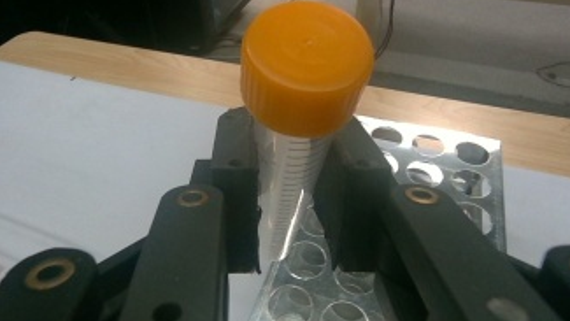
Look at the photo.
Estimate the distance between the camera and the ribbed orange screw cap. I need it in centimetres. Format: JSON
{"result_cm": 6.2}
What does the ribbed orange screw cap measure across, in centimetres? Format: JSON
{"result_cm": 2.1}
